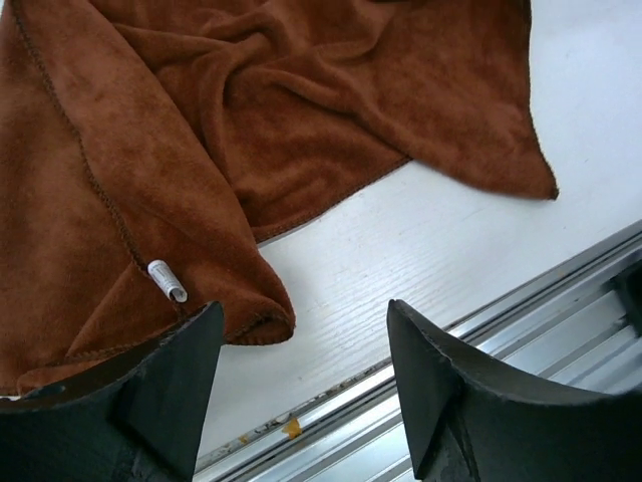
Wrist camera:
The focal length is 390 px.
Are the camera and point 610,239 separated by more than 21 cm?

yep

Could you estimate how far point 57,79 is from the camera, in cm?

Roughly 23.2 cm.

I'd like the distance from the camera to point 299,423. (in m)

Looks like 0.251 m.

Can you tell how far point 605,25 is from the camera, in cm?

33.0 cm from the camera.

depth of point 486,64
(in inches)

It's about 11.9 in away.

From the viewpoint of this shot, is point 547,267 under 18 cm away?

nope

